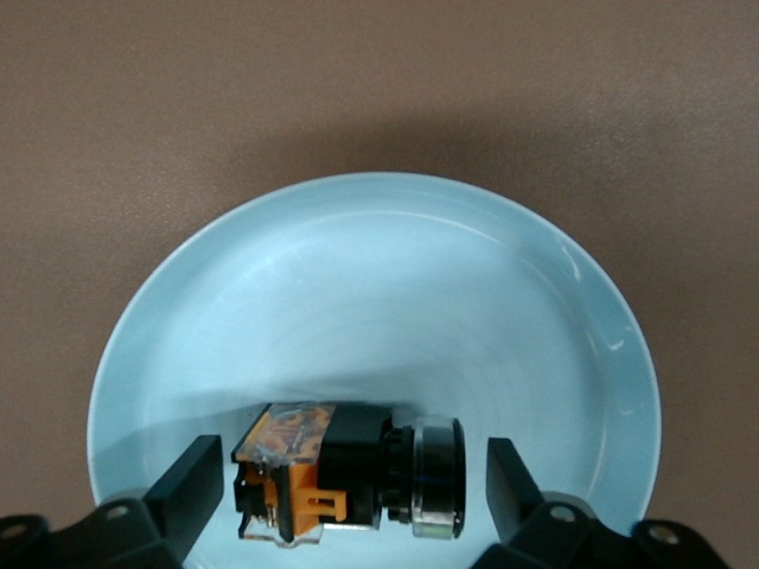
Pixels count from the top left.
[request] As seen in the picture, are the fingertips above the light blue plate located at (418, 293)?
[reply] No.
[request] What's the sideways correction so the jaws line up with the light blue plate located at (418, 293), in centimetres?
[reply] Right 2.2 cm.
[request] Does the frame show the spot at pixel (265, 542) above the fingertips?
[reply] No.
